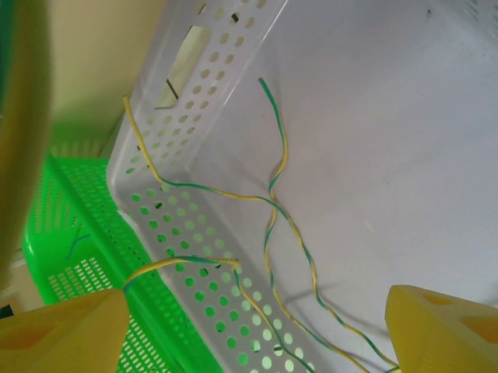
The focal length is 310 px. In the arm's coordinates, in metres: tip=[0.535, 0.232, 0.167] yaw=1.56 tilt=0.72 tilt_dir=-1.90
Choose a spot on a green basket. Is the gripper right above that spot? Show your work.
Green basket: at (75, 192)
Spot straight below the gripper: (395, 197)
Offset right in the picture ≈ -0.261 m
Offset up in the picture ≈ -0.015 m
Picture right, in the arm's axes = (cos(yaw), sin(yaw)) = (cos(1.56), sin(1.56)) = (0.011, 1.000)
Picture up, in the arm's axes = (-sin(yaw), cos(yaw)) = (-1.000, 0.011)
Move = offset right * picture right + offset up * picture up = -0.261 * (0.011, 1.000) + (-0.015) * (-1.000, 0.011) = (0.012, -0.261) m
Target = tip + move = (0.535, 0.232) + (0.012, -0.261) = (0.547, -0.029) m
Length of the move = sqrt(0.012^2 + (-0.261)^2) = 0.261 m
Lined up (within 0.02 m)? 0.261 >= 0.02, so no
